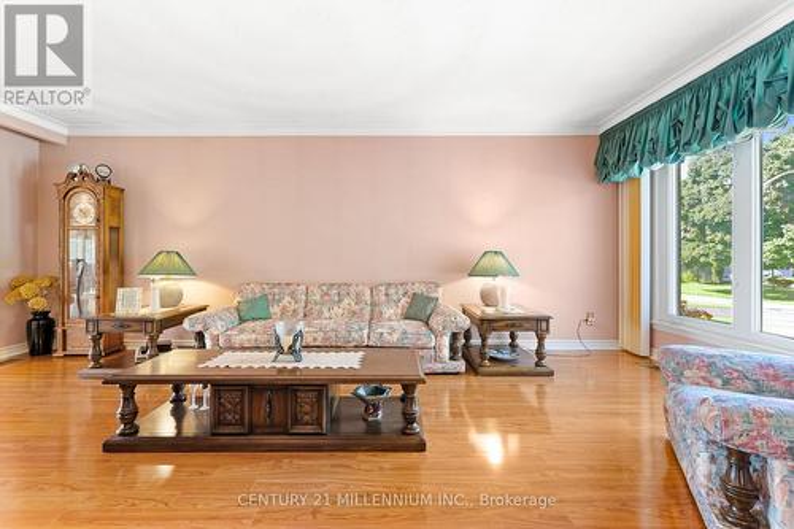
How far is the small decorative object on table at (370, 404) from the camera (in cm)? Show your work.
Edge pixels: (351, 393), (390, 393)
True span ≈ 25.3 cm
Span in the image = 390 - 351 = 39 px
Focal length ≈ 460 px
Distance = focal length × true span / span in the image = 460 × 25.3 / 39 = 298.4 cm
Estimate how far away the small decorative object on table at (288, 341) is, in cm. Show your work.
Edge pixels: (295, 322), (295, 362)
True span ≈ 26.7 cm
Span in the image = 362 - 322 = 40 px
Distance = focal length × true span / span in the image = 460 × 26.7 / 40 = 307.1 cm
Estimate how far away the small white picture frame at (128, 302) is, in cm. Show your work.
Edge pixels: (128, 287), (128, 314)
True span ≈ 27.1 cm
Span in the image = 314 - 287 = 27 px
Distance = focal length × true span / span in the image = 460 × 27.1 / 27 = 461.7 cm
